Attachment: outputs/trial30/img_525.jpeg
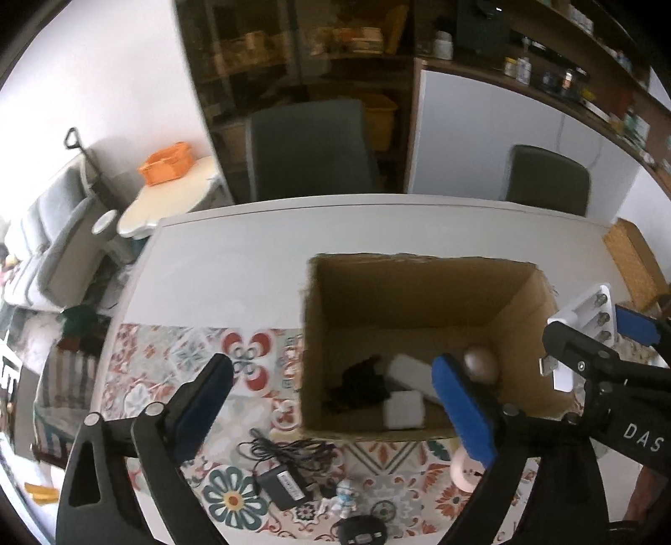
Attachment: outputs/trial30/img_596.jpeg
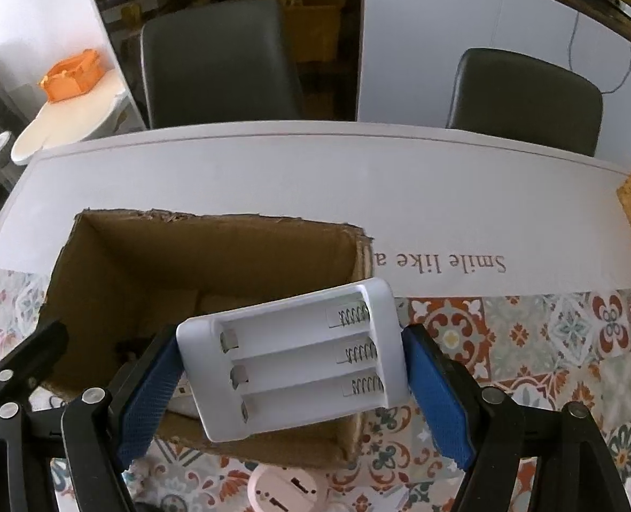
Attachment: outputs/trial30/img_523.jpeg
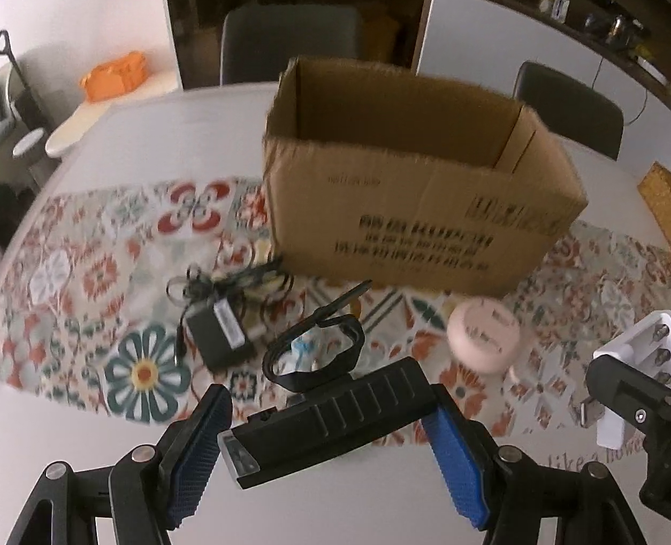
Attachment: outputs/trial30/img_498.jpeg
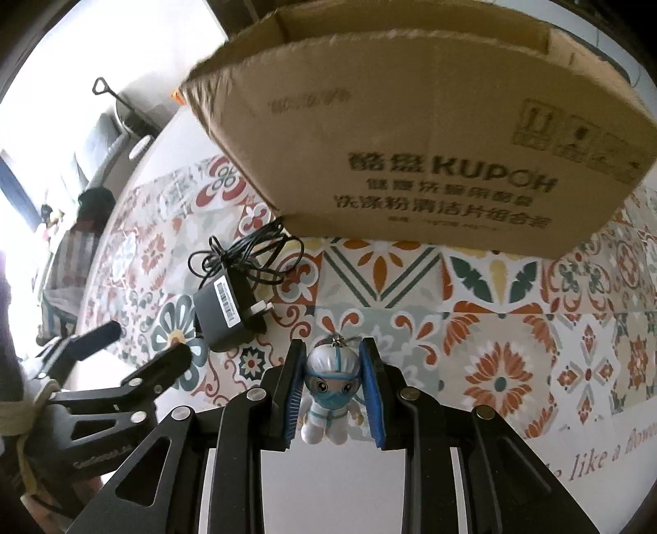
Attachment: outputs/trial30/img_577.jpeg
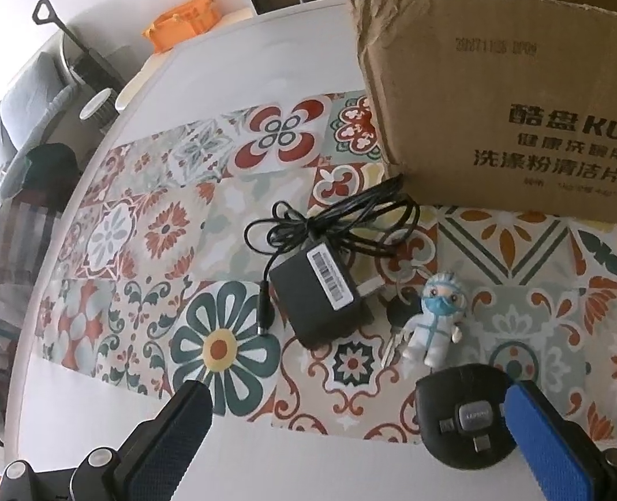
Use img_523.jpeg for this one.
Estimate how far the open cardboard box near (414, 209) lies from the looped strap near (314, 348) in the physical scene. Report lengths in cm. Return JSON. {"result_cm": 12.7}
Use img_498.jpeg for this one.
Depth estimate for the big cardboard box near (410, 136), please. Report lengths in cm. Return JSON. {"result_cm": 8.7}
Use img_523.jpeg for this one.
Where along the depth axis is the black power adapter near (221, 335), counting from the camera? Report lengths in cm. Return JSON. {"result_cm": 24.0}
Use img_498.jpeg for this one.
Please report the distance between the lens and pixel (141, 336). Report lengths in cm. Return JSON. {"result_cm": 22.5}
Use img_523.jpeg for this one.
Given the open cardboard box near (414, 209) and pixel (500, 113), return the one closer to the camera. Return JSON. {"result": "open cardboard box near (414, 209)"}
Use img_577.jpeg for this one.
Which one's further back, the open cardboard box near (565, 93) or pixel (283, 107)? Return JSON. {"result": "pixel (283, 107)"}
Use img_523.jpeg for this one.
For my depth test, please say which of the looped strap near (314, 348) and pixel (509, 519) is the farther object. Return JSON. {"result": "looped strap near (314, 348)"}
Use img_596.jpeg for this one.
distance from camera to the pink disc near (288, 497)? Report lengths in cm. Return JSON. {"result_cm": 22.5}
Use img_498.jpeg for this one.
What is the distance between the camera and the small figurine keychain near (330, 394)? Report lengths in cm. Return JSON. {"result_cm": 10.0}
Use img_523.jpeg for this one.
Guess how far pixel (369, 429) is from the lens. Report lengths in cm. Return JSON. {"result_cm": 9.3}
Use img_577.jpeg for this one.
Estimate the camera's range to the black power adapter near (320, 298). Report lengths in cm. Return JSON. {"result_cm": 19.0}
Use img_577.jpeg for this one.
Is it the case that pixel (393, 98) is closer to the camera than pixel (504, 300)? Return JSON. {"result": true}
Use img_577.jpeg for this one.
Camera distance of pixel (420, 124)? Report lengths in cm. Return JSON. {"result_cm": 16.2}
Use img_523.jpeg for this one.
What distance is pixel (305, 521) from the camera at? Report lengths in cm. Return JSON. {"result_cm": 19.0}
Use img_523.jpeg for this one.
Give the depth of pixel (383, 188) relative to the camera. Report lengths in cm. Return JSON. {"result_cm": 20.4}
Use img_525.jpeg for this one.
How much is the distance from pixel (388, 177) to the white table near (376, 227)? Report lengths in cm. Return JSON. {"result_cm": 82.0}
